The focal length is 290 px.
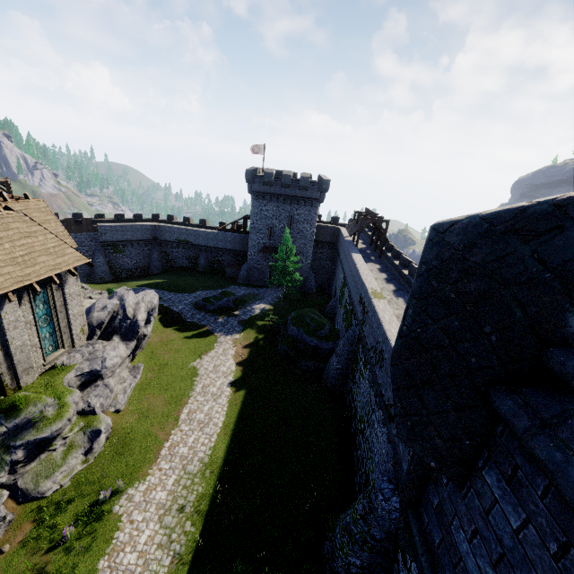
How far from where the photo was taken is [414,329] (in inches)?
84.7

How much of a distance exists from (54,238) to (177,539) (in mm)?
17954

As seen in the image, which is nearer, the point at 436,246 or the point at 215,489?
the point at 436,246

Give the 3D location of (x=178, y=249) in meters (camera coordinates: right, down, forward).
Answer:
(-18.85, -6.44, 49.66)

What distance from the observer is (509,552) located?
1.59 meters

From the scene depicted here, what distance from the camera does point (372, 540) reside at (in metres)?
11.6

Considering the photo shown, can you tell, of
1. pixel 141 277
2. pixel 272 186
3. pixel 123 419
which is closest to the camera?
pixel 123 419

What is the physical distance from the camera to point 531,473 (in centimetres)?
153

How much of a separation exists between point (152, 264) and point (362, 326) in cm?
4147

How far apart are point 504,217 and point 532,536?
1.69 meters

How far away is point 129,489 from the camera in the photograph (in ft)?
51.1

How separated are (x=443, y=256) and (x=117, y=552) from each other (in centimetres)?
1877

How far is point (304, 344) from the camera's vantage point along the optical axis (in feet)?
93.7

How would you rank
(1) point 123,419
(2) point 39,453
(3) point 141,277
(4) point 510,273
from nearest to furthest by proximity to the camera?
(4) point 510,273
(2) point 39,453
(1) point 123,419
(3) point 141,277

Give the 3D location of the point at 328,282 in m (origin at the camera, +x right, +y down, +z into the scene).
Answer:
(7.02, -0.68, 48.34)

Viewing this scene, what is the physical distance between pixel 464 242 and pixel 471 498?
1.74 metres

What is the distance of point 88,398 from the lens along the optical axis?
17484 millimetres

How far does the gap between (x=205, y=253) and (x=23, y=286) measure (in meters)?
34.1

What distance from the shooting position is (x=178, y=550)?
13.4m

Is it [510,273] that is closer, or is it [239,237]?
[510,273]

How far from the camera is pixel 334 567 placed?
1279cm

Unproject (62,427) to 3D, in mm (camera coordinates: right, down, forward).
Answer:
(-11981, 7485, 15305)

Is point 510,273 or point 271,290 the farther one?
point 271,290
